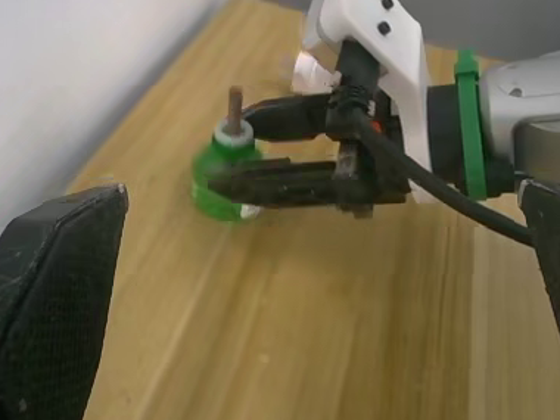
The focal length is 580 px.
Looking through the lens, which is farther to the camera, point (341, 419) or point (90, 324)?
point (341, 419)

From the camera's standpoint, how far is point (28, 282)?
0.222 feet

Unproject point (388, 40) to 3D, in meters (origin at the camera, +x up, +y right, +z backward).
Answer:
(0.075, 0.048, -0.251)

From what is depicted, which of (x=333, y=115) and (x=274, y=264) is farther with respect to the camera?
(x=274, y=264)

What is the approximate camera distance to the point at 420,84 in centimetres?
25.6

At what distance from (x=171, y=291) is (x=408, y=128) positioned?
0.491 feet

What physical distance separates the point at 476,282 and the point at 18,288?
309 millimetres

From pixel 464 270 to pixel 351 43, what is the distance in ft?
0.536

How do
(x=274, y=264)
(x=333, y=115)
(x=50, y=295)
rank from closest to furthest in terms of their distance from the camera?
(x=50, y=295)
(x=333, y=115)
(x=274, y=264)

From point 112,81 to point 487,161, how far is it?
0.282 meters

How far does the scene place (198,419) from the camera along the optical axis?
27.2 cm

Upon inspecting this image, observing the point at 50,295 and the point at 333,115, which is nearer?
the point at 50,295

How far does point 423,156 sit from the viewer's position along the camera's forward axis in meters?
0.266

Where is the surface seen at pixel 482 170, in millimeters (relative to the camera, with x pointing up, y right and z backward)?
(18, 90, -259)

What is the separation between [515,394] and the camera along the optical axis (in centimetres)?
29.8

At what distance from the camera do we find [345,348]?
0.303m

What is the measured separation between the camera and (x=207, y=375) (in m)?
0.287

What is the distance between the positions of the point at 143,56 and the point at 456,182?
0.294 m

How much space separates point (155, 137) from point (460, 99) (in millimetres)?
229

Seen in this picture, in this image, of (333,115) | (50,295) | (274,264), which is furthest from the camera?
(274,264)

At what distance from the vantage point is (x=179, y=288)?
0.316m

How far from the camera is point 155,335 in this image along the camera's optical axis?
296 millimetres

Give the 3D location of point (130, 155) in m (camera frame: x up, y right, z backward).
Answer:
(0.037, -0.102, -0.396)
